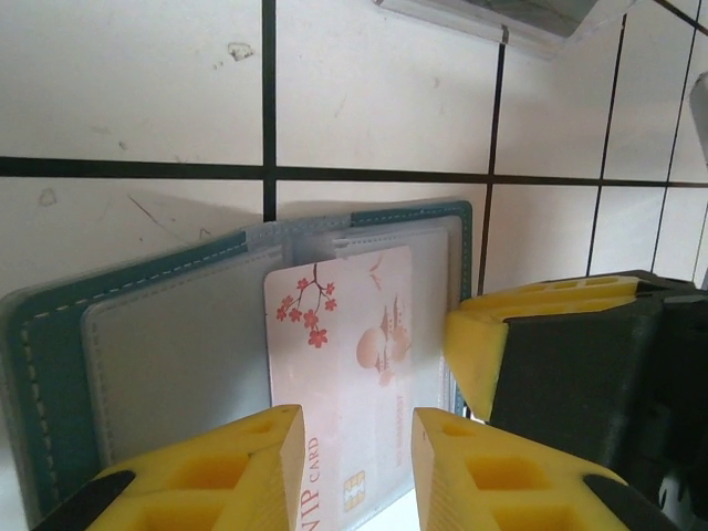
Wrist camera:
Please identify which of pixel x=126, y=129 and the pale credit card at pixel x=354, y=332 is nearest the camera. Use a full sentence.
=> Of pixel x=126, y=129 and the pale credit card at pixel x=354, y=332, nearest the camera position is pixel x=126, y=129.
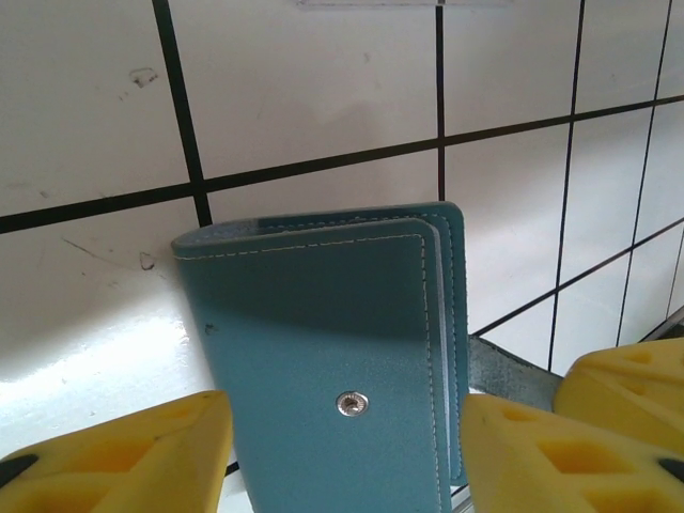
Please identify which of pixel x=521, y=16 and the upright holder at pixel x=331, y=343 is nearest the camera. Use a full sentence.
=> Of pixel x=521, y=16 and the upright holder at pixel x=331, y=343, nearest the camera position is the upright holder at pixel x=331, y=343.
